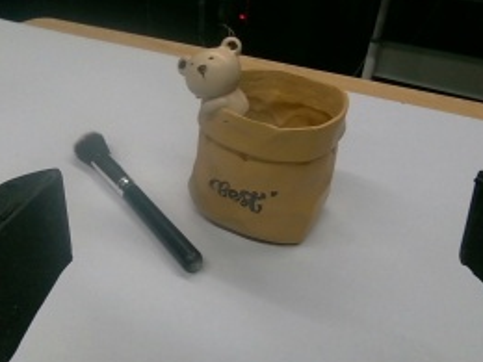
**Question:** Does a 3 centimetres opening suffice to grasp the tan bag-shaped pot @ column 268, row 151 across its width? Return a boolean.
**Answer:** False

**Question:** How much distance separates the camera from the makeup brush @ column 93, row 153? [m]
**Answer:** 0.282

